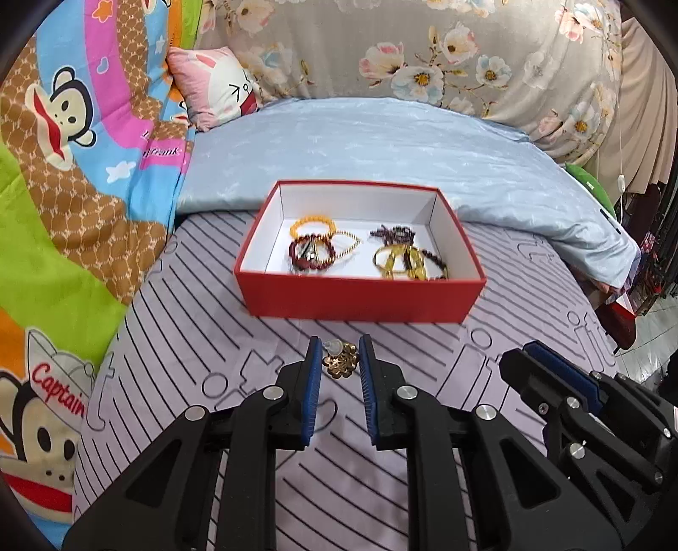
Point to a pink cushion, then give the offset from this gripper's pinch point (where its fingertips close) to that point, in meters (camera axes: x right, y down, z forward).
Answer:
(216, 91), offset (-0.398, -0.631, 0.492)

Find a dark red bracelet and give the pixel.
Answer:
(312, 257)

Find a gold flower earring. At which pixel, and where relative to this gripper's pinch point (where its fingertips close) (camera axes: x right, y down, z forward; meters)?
(340, 363), offset (0.001, 0.009, -0.007)

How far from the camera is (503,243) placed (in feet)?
1.16

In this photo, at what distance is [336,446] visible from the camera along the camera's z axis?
173 millimetres

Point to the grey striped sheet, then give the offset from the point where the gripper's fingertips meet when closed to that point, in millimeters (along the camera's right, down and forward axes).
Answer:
(191, 339), offset (-150, 31, 98)

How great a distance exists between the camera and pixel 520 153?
71.4 centimetres

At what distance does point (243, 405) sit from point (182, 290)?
258 mm

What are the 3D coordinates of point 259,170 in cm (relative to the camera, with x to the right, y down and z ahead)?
(-14.1, -18.6, 41.9)

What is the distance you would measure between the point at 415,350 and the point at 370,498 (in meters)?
0.14

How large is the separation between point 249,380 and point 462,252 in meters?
0.25

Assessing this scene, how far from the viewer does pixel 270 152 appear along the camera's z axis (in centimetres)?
48.5

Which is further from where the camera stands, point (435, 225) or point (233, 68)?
point (233, 68)

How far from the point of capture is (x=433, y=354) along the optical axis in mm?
230

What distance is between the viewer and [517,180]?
0.50 metres

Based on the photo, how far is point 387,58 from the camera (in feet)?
2.44

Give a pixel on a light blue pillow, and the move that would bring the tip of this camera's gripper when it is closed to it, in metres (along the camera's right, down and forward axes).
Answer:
(382, 144), offset (0.099, -0.337, 0.414)

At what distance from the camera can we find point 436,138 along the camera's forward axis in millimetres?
643

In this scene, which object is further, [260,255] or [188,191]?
[188,191]

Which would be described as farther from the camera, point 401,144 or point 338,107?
point 338,107

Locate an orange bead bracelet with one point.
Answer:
[312,225]

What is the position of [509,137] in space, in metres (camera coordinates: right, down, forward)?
(0.740, -0.599, 0.842)

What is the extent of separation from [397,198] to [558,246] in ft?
1.26
